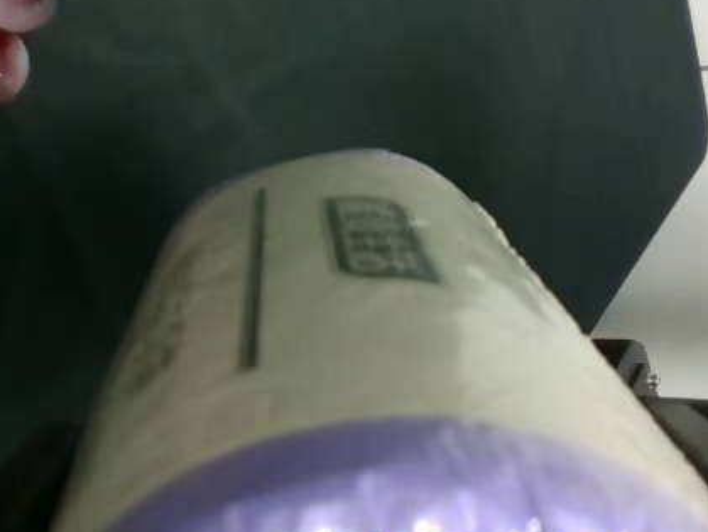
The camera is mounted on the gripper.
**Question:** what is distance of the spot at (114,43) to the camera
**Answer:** It's roughly 31.8 cm from the lens.

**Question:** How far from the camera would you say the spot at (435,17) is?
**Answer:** Maybe 46.5 cm.

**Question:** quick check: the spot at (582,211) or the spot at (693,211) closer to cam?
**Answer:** The spot at (582,211), by the look of it.

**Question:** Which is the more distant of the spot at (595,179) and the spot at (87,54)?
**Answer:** The spot at (595,179) is further.

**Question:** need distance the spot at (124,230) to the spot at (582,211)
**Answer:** Approximately 33.5 cm.

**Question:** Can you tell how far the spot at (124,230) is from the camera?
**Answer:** The camera is 32.3 cm from the spot at (124,230).

